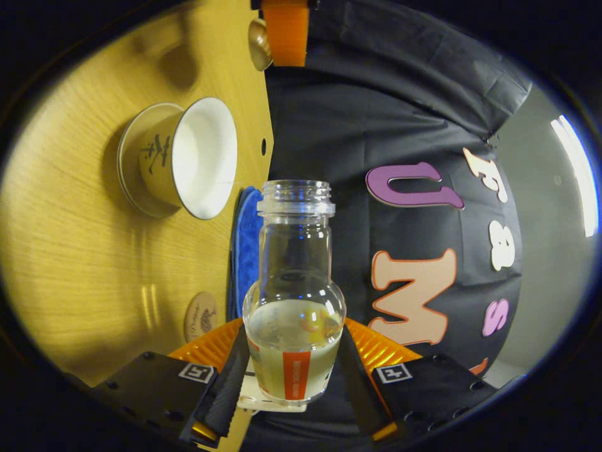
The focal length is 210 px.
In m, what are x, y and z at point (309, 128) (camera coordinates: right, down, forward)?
(0.035, -0.440, 0.708)

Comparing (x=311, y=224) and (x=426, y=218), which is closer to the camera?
(x=311, y=224)

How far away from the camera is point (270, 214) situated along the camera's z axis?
0.091 m

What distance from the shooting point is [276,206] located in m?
0.089

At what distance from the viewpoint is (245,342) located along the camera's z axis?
3.84 inches

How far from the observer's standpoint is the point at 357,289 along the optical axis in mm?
521

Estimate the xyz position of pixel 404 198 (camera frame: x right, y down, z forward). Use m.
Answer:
(0.350, -0.108, 0.604)

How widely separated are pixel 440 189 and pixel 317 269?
2.490 ft

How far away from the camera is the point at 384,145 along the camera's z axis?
684 millimetres

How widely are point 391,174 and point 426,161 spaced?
0.212 meters

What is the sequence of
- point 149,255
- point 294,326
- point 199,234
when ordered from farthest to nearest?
point 199,234, point 149,255, point 294,326

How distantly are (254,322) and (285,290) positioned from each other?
2.6 cm

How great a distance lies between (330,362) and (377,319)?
19.28 inches

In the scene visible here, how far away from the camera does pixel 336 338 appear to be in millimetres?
91

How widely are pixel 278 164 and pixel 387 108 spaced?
0.549m

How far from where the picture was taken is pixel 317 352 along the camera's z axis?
0.082 m

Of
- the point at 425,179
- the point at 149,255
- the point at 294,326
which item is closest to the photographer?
the point at 294,326

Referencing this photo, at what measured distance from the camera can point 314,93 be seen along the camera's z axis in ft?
2.092

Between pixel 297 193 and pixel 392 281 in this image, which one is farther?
pixel 392 281

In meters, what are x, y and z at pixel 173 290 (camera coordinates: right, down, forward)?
(-0.139, 0.079, 0.175)

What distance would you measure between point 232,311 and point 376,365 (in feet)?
1.003

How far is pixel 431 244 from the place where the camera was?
21.65 inches

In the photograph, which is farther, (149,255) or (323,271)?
(149,255)
